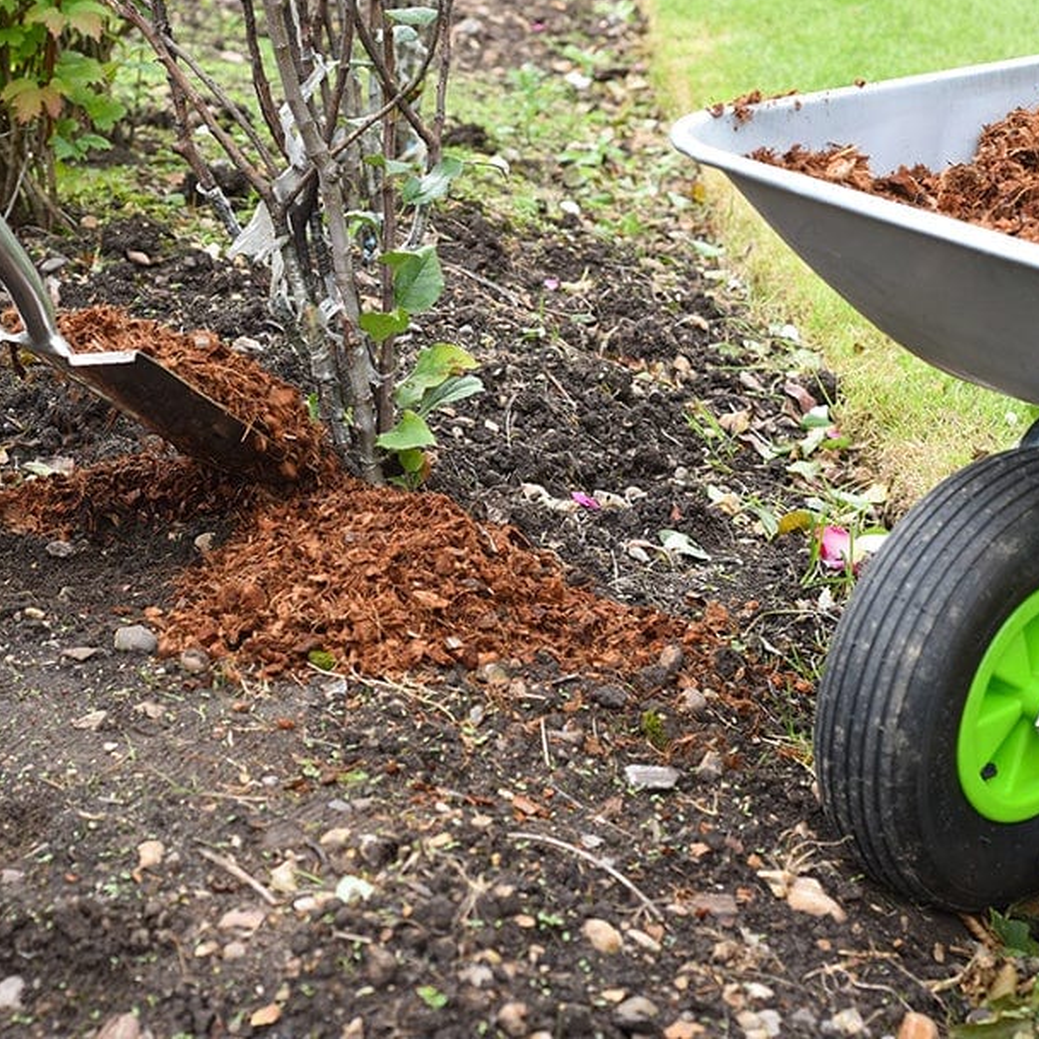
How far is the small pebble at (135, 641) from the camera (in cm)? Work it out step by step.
Endpoints: (113, 641), (157, 641)
Real size ≈ 6.2 cm
Size in the image = 157 - 113 = 44 px
Focal length ≈ 1700 px
Depth = focal length * real size / size in the image = 1700 * 6.2 / 44 = 239.5 cm
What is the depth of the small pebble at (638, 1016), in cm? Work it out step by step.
Endpoints: (613, 1014), (657, 1014)
Real size ≈ 4.6 cm
Size in the image = 657 - 613 = 44 px
Depth = focal length * real size / size in the image = 1700 * 4.6 / 44 = 177.7 cm
